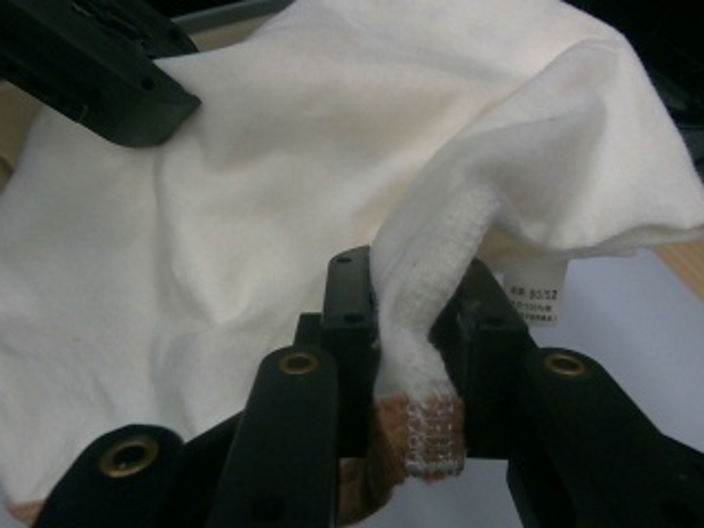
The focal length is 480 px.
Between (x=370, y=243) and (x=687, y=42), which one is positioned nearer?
(x=370, y=243)

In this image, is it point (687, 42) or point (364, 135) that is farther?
point (687, 42)

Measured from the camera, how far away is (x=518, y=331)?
7.6 cm

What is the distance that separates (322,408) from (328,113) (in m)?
0.073

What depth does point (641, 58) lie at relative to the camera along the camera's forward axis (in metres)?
1.203

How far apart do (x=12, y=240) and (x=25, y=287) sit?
1.4 centimetres

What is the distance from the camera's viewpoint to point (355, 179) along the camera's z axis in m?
0.105

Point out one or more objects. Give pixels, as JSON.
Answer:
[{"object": "small white label", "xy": [531, 293]}]

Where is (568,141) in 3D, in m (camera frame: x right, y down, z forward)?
(0.045, -0.025, 0.098)

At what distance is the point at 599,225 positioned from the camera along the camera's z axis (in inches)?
3.68

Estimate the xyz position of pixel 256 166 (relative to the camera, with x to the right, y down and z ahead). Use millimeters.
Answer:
(-22, -22, 108)

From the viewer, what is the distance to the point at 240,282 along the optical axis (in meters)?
0.096

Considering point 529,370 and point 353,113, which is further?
point 353,113

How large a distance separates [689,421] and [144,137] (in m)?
0.314

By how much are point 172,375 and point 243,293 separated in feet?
0.068

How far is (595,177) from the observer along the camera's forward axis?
98 mm

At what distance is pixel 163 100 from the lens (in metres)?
0.092

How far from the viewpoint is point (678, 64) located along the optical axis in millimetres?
1164
